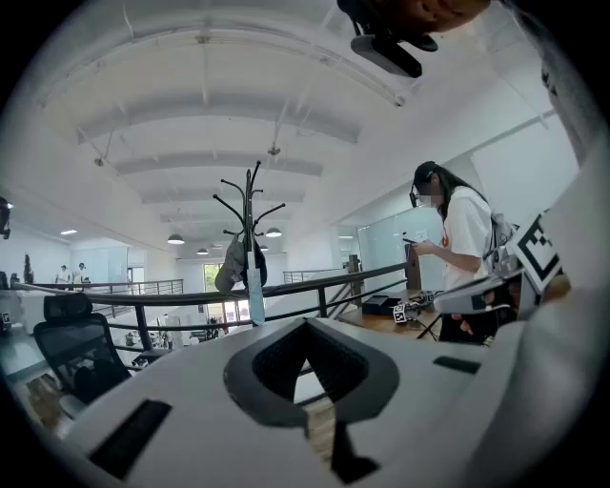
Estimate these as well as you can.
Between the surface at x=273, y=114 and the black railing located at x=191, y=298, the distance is 9.4 ft.
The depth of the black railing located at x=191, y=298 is 2.5 ft.
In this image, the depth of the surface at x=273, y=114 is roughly 6.4 ft.
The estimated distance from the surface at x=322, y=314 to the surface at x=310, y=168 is 12.2 ft.
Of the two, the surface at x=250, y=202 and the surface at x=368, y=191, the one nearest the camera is the surface at x=250, y=202.
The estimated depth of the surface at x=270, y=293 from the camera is 3.3 ft.
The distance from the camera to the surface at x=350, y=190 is 9.6 ft.
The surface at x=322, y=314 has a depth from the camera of 3.8 ft.
